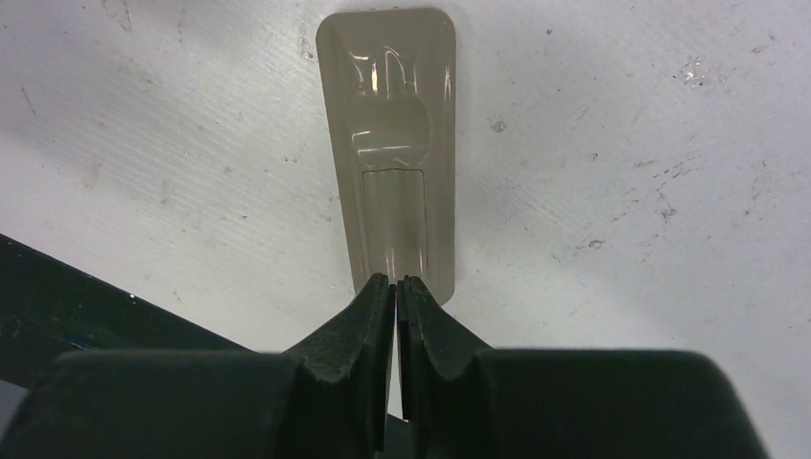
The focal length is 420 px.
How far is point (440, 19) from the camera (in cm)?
14.2
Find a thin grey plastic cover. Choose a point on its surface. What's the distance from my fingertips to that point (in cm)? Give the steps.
Where the fingertips would meet: pixel (394, 280), depth ≈ 14.9 cm
Thin grey plastic cover: pixel (386, 50), depth ≈ 14.1 cm
Forward = object depth − fingertip depth = 14.1 − 14.9 = -0.8 cm
Right of the fingertips ≈ -0.2 cm
Down from the fingertips ≈ -7.9 cm
Straight-line distance = √(forward² + right² + down²) = √((-0.8)² + (-0.2)² + (-7.9)²) = 7.9 cm
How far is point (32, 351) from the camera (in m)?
0.263
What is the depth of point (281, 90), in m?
0.169
